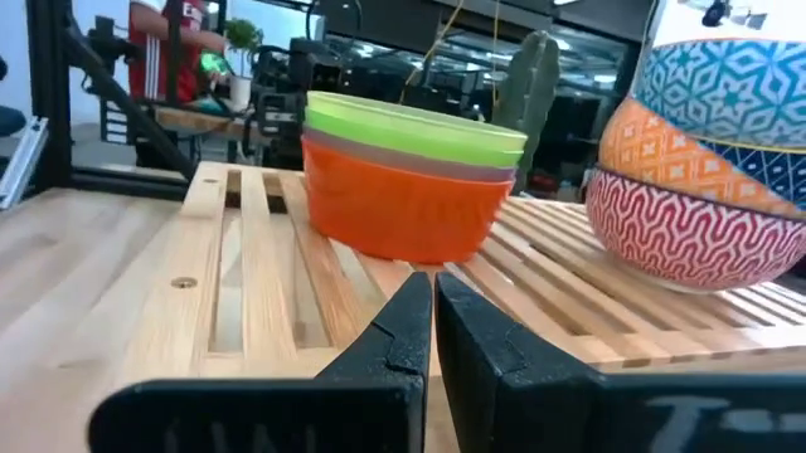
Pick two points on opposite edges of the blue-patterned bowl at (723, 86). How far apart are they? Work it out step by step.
Actual span ≈ 4.8 cm
Opposite edges: (719, 141), (724, 39)
Apparent span = sqrt((724 - 719)^2 + (141 - 39)^2) = 102 px
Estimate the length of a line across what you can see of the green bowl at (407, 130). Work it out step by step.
Actual span ≈ 10.3 cm
Opposite edges: (307, 108), (521, 153)
Apparent span = sqrt((521 - 307)^2 + (153 - 108)^2) = 219 px
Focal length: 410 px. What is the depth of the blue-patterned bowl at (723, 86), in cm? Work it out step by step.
Depth = focal length * actual span / apparent span = 410 * 4.8 / 102 = 19.3 cm
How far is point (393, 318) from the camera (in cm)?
7.8
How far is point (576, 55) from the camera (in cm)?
510.4
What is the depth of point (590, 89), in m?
5.249
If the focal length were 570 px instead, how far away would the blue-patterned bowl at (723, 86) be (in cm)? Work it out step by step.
Depth = focal length * actual span / apparent span = 570 * 4.8 / 102 = 26.8 cm
